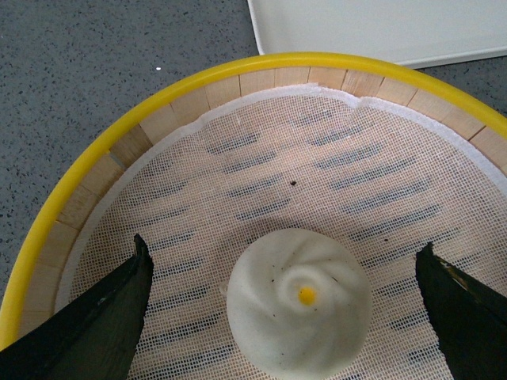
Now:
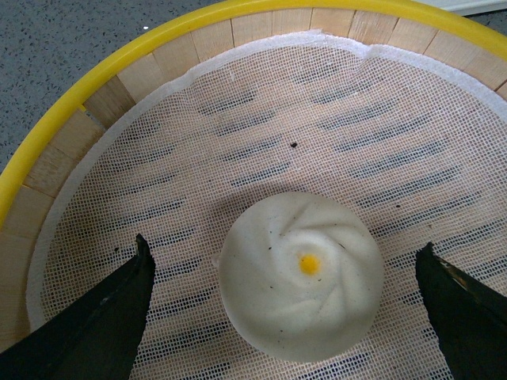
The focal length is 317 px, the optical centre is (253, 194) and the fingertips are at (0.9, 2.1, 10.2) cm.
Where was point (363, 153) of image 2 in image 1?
[355, 191]
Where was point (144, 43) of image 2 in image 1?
[164, 96]
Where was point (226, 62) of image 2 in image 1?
[233, 109]
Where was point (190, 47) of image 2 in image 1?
[202, 97]
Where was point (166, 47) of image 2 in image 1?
[182, 98]
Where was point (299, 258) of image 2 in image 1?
[298, 290]
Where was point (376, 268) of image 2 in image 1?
[365, 298]
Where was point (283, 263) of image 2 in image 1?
[284, 294]
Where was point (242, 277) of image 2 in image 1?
[248, 306]
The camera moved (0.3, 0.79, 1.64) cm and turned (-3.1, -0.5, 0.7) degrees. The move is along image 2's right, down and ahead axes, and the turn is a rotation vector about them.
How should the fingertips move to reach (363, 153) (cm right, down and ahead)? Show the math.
Match in image 1: (355, 191)
Lens distortion: small
With the camera's turn undone = (355, 191) rotated by (3.1, 0.5, -0.7) degrees = (358, 173)
Shift in y = 173 - 153 = 20 px
Pixels from centre = 173 - 194 = -21 px
Depth = (focal length * move down - pixels from centre * move ahead) / shift = (317 * 0.79 - (-21) * 1.64) / 20 = (250.43 - (-34.44)) / 20 = 284.87 / 20 = 14.2 cm
Right of the camera = (x - centre x) * depth / focal length = (363 - 253) * 14.2 / 317 = 4.9 cm
Down from the camera = (y - centre y) * depth / focal length = (153 - 194) * 14.2 / 317 = -1.8 cm
From the fingertips = (right, down, depth) - fingertips = (4.9, -1.8, 14.2) - (0.9, 2.1, 10.2) = (4.0, -3.9, 4.0) cm
Between the fingers? no
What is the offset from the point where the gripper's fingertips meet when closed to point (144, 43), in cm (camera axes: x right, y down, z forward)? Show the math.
Match in image 1: (164, 96)
Lens distortion: small
With the camera's turn undone = (164, 96) rotated by (3.1, 0.5, -0.7) degrees = (164, 78)
Shift in y = 78 - 43 = 35 px
Pixels from centre = 78 - 194 = -116 px
Depth = (focal length * move down - pixels from centre * move ahead) / shift = (317 * 0.79 - (-116) * 1.64) / 35 = (250.43 - (-190.24)) / 35 = 440.67 / 35 = 12.6 cm
Right of the camera = (x - centre x) * depth / focal length = (144 - 253) * 12.6 / 317 = -4.3 cm
Down from the camera = (y - centre y) * depth / focal length = (43 - 194) * 12.6 / 317 = -6.0 cm
From the fingertips = (right, down, depth) - fingertips = (-4.3, -6.0, 12.6) - (0.9, 2.1, 10.2) = (-5.2, -8.1, 2.4) cm
Between the fingers? no
